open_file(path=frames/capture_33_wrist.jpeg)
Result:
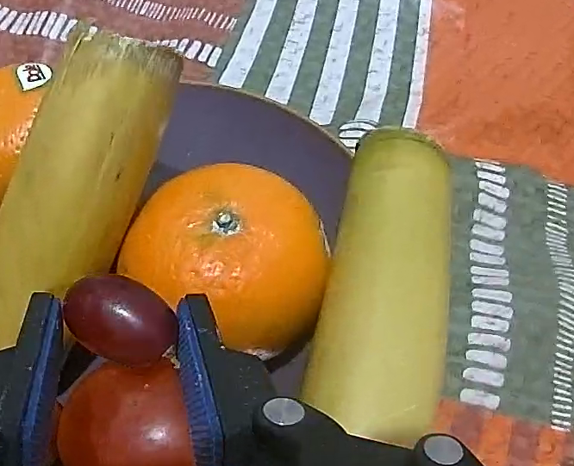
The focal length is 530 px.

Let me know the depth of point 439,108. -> ~257 millimeters.
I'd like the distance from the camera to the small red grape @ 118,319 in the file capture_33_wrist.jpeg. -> ~107 millimeters.
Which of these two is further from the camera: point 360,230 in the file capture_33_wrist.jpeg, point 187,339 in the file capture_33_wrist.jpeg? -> Point 360,230 in the file capture_33_wrist.jpeg.
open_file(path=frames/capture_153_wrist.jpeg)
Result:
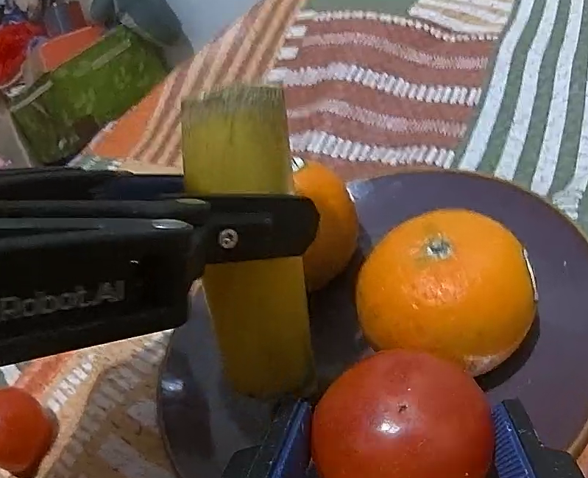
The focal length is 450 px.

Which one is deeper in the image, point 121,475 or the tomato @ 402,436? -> Point 121,475.
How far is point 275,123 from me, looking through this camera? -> ~131 millimeters.
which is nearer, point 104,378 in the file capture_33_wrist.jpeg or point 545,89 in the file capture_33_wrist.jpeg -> Point 104,378 in the file capture_33_wrist.jpeg.
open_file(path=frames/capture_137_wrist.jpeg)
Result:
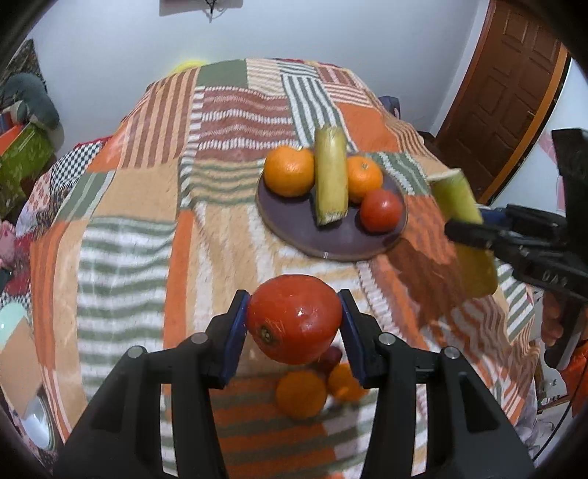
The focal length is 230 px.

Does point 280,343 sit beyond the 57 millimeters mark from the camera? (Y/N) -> Y.
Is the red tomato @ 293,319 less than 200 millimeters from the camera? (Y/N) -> Y.
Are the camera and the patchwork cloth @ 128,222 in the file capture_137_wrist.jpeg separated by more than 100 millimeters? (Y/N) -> Y.
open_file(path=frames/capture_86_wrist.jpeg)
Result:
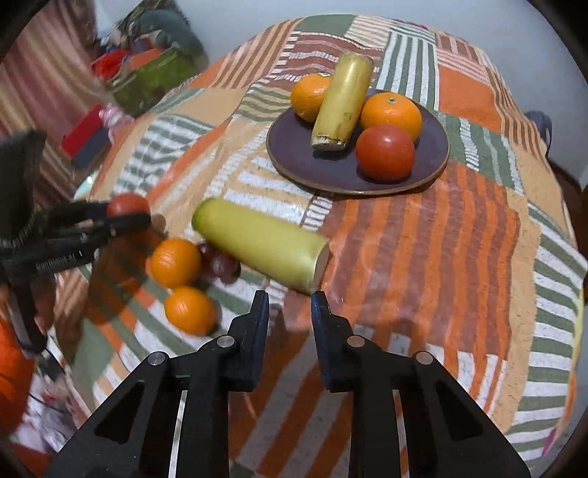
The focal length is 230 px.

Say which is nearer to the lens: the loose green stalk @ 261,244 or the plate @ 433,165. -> The loose green stalk.
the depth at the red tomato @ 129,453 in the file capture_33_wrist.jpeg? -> ~110 millimeters.
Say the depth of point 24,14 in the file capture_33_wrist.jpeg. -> ~268 millimeters.
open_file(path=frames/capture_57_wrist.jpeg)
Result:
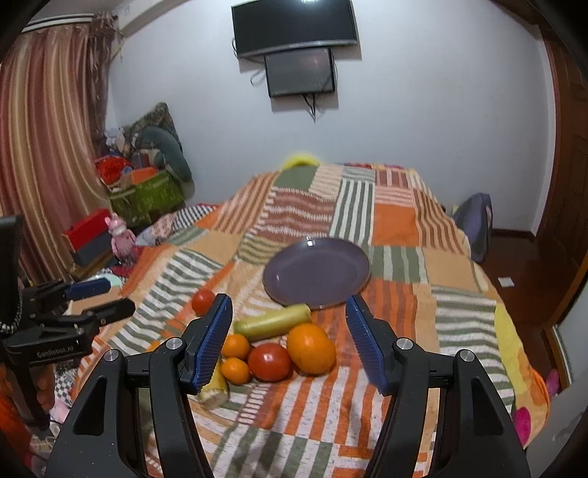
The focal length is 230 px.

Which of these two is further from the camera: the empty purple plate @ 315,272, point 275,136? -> Point 275,136.
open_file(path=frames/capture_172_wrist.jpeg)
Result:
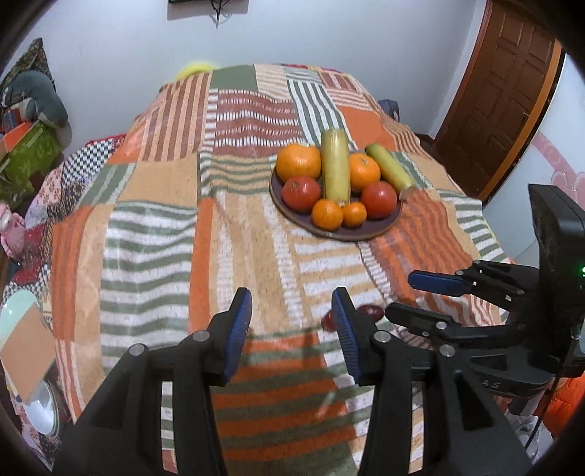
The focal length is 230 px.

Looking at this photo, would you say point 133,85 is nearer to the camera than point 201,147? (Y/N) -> N.
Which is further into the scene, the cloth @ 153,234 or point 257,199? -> Point 257,199.
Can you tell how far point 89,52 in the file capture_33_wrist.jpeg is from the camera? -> ~130 millimeters.
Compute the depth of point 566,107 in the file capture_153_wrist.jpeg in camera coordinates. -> ~257 millimeters.
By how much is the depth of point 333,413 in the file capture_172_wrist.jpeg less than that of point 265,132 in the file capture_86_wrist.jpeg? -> 111 millimeters.
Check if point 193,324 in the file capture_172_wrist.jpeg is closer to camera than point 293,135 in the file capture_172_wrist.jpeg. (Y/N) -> Y.
